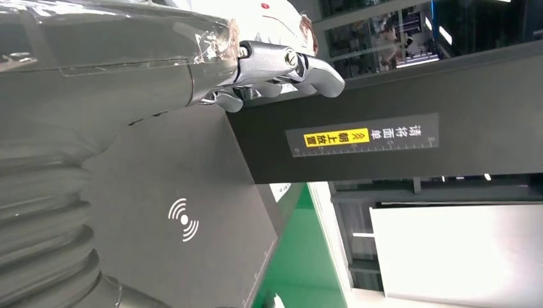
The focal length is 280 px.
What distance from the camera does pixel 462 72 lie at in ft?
1.004

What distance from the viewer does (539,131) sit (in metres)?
0.309

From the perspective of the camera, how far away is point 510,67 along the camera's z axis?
28.9 cm
